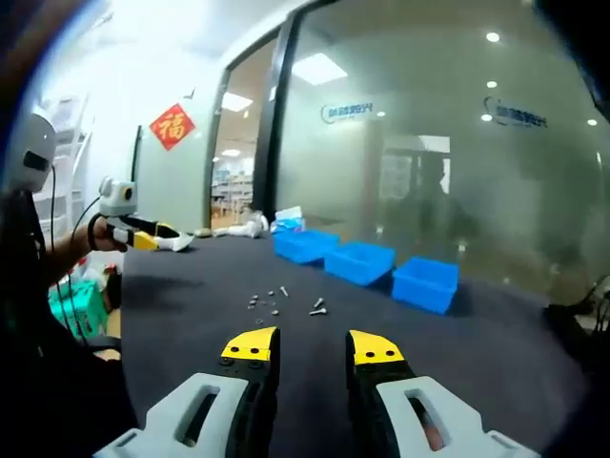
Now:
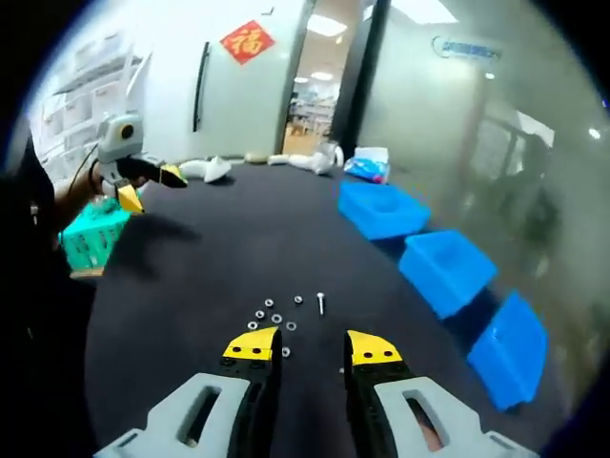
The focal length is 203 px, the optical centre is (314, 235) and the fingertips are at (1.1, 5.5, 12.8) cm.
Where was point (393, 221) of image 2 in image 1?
[316, 245]
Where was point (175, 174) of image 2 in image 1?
[169, 227]
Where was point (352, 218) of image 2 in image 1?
[287, 255]
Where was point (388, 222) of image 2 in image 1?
[313, 247]
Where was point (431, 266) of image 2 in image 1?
[350, 260]
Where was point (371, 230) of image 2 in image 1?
[302, 257]
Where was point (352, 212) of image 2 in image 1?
[286, 251]
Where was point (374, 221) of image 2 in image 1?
[303, 250]
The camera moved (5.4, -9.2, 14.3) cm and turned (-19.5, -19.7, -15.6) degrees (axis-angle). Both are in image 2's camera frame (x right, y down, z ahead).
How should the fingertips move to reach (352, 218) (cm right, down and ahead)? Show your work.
In image 1: (287, 255)
Lens distortion: small
With the camera's turn undone = (287, 255) rotated by (19.5, 19.7, 15.6) degrees = (363, 186)
Disparity in y = 186 - 218 = -32 px
Pixels from centre = 186 - 235 = -49 px
Depth = (focal length * move down - pixels from centre * move ahead) / disparity = (203 * (-9.2) - (-49) * 14.3) / (-32) = (-1867.6 - (-700.7)) / (-32) = -1166.9 / (-32) = 36.5 cm
Right of the camera = (x - centre x) * depth / focal length = (352 - 314) * 36.5 / 203 = 6.8 cm
Down from the camera = (y - centre y) * depth / focal length = (218 - 235) * 36.5 / 203 = -3.1 cm
From the fingertips = (right, down, depth) - fingertips = (6.8, -3.1, 36.5) - (1.1, 5.5, 12.8) = (5.7, -8.6, 23.7) cm
Between the fingers? no
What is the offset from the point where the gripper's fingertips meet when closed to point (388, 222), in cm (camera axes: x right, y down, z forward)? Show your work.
In image 1: (313, 247)
Lens distortion: small
With the camera's turn undone = (313, 247) rotated by (19.5, 19.7, 15.6) degrees = (393, 185)
Disparity in y = 185 - 222 = -37 px
Pixels from centre = 185 - 235 = -50 px
Depth = (focal length * move down - pixels from centre * move ahead) / disparity = (203 * (-9.2) - (-50) * 14.3) / (-37) = (-1867.6 - (-715)) / (-37) = -1152.6 / (-37) = 31.2 cm
Right of the camera: about 12.0 cm
Down from the camera: about -2.1 cm
From the fingertips = (right, down, depth) - fingertips = (12.0, -2.1, 31.2) - (1.1, 5.5, 12.8) = (10.9, -7.6, 18.4) cm
Between the fingers? no
